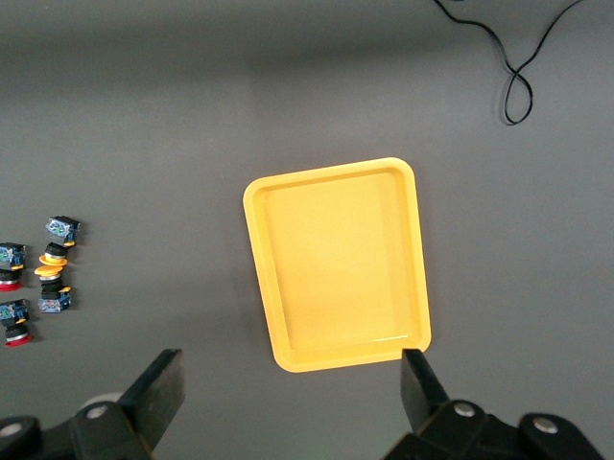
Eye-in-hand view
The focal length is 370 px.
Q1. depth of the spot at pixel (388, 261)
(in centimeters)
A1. Its depth is about 61.9 centimeters.

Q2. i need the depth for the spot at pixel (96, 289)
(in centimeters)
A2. It's roughly 65.0 centimeters from the lens.

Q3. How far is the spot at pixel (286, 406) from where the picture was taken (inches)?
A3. The depth is 26.8 inches.

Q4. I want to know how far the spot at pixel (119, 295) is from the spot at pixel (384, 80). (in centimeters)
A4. Roughly 57.3 centimeters in a straight line.

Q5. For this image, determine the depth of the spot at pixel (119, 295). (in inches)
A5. The camera is 25.6 inches from the spot at pixel (119, 295).

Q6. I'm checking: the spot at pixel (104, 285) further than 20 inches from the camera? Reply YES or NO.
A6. YES.

